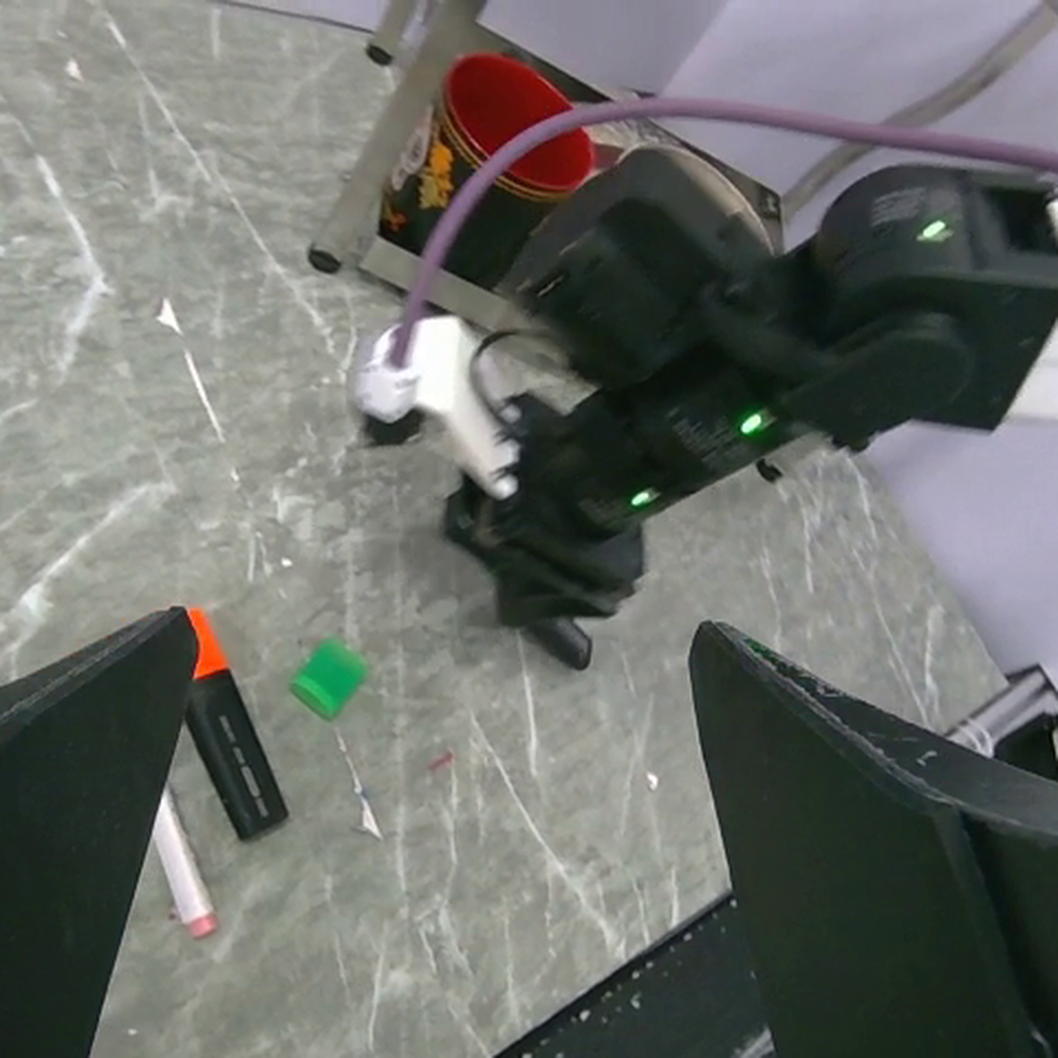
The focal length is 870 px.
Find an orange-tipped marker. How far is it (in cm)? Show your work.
Position in the image: (217, 715)
Endpoints: (193, 735), (246, 713)
Size in pixels = √((246 − 193)² + (735 − 713)²) = 57 px
Actual size ≈ 2.4 cm
Depth = focal length × actual size ÷ size in pixels = 870 × 2.4 ÷ 57 = 36.6 cm
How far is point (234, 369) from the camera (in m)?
0.493
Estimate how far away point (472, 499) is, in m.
0.367
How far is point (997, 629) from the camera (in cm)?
79.2
